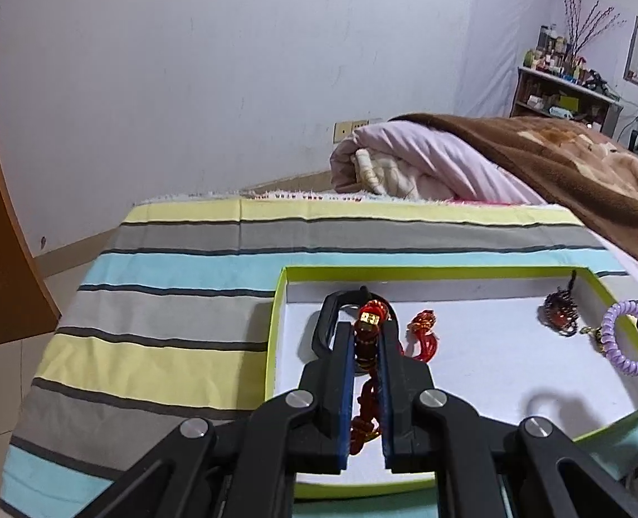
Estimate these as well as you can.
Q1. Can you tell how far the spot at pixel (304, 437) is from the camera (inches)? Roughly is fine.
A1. 3 in

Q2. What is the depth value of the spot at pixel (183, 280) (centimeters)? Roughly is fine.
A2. 27 cm

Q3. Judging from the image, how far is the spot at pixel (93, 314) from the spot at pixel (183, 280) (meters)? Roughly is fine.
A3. 0.08 m

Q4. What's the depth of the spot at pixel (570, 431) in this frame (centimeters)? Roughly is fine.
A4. 16 cm

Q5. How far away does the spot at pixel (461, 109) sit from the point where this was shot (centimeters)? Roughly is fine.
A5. 169 cm

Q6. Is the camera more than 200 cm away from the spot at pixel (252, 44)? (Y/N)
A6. N

